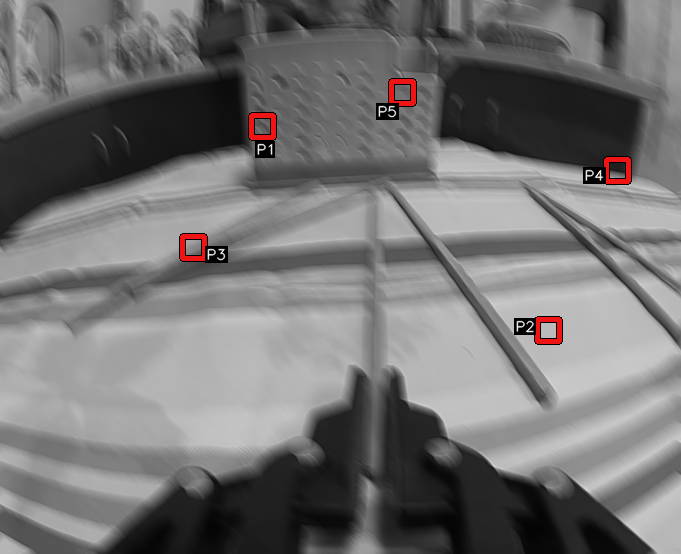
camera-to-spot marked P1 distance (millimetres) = 306
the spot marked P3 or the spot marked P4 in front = spot marked P3
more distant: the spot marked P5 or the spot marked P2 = spot marked P5
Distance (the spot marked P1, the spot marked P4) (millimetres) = 724
